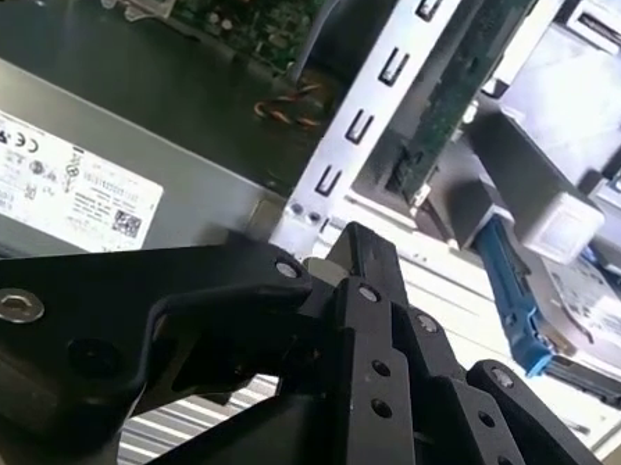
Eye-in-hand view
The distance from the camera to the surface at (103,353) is 0.073 metres.
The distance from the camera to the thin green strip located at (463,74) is 0.290 metres.
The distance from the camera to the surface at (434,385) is 0.098 metres.
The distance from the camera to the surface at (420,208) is 0.289 metres.
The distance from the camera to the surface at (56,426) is 0.066 metres.
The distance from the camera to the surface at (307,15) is 0.318 metres.
